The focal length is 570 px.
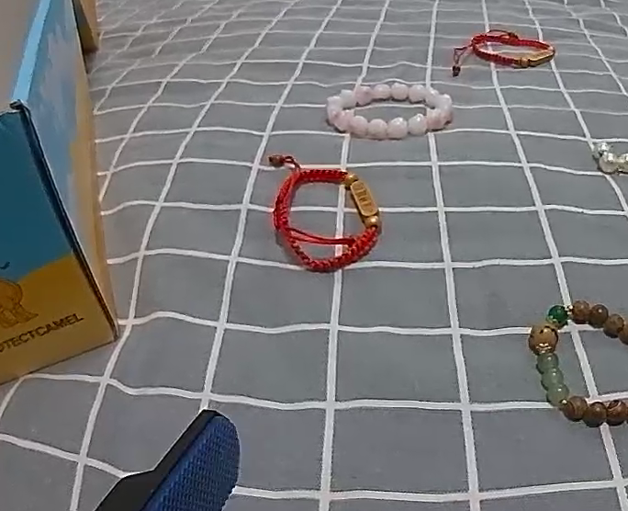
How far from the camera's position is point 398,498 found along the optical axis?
0.559 ft

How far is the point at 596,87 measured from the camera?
36.8 cm

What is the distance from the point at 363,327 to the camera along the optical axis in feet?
0.75

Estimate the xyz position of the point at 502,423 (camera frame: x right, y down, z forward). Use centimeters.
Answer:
(6.5, 6.0, 18.5)

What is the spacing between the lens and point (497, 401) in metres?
0.19

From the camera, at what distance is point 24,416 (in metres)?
0.21

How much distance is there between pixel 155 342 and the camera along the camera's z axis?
9.25 inches

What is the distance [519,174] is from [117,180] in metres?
0.23

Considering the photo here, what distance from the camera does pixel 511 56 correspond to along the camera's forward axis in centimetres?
41.9

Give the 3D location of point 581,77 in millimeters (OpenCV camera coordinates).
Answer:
(199, -139, 382)

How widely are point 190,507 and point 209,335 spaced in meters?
0.14

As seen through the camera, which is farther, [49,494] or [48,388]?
[48,388]

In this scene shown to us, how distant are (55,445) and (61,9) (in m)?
0.23

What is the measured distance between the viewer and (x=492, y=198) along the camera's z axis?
0.27 metres

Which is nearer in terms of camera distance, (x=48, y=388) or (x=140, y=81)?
(x=48, y=388)

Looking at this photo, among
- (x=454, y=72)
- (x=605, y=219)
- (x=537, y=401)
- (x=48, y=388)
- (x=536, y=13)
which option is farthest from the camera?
(x=536, y=13)

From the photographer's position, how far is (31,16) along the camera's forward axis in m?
0.33

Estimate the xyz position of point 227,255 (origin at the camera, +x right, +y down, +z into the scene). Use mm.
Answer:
(-41, 0, 266)

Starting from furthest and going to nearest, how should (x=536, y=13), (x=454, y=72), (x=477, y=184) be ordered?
(x=536, y=13) > (x=454, y=72) > (x=477, y=184)

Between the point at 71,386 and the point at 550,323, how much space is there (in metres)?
0.20

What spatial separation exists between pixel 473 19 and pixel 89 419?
1.544ft

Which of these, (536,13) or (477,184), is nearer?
(477,184)

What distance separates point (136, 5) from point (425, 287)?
0.58 metres
